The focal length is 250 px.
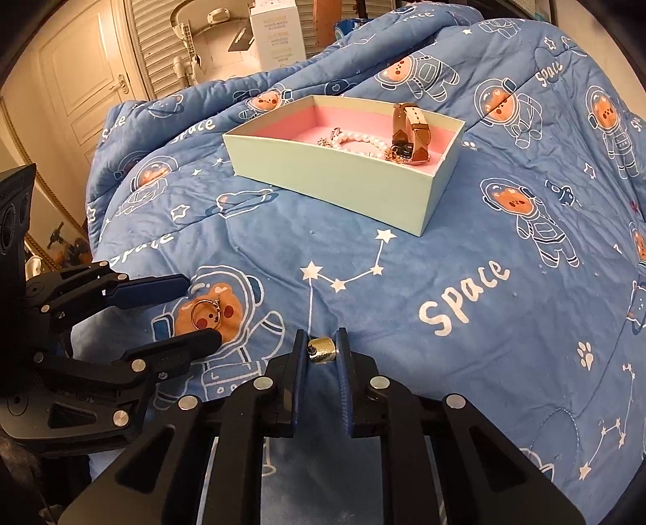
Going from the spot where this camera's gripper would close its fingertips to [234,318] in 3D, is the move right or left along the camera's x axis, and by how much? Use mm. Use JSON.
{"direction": "left", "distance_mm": 51}

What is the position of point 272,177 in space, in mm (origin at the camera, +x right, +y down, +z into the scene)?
(-45, -85, 208)

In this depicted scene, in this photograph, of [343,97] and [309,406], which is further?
[343,97]

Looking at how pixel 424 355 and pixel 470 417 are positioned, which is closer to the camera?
pixel 470 417

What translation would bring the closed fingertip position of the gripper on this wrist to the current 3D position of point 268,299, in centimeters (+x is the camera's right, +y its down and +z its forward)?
(-3.2, -2.1, 1.0)

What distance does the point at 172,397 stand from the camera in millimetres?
101

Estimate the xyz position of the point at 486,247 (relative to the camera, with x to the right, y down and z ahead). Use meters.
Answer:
(0.114, -0.017, 0.145)

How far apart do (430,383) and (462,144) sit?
28.7cm

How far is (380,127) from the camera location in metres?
0.255

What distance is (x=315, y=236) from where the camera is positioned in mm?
168

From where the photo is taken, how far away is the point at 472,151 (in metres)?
0.234

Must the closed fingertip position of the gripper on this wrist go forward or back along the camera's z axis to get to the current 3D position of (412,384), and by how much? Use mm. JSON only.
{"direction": "back", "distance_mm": 27}

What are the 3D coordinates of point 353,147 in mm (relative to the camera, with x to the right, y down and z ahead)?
(34, -139, 251)

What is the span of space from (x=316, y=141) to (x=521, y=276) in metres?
0.256

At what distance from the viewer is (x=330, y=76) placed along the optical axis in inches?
10.89

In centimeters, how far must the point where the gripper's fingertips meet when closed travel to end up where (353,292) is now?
3.1

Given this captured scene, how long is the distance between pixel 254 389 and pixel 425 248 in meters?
0.130

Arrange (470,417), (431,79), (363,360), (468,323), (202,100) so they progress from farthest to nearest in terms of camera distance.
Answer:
(202,100) > (431,79) > (468,323) > (363,360) > (470,417)

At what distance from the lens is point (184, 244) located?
0.177 m

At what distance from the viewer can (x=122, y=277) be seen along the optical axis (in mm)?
120

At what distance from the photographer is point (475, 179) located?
7.84 inches

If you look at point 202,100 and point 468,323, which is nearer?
point 468,323

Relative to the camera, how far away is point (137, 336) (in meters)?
0.125

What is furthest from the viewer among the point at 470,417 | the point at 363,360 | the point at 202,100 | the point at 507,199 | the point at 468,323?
the point at 202,100

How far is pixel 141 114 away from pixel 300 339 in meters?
0.396

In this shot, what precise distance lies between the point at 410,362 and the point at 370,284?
0.164ft

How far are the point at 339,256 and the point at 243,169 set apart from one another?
14.6 cm
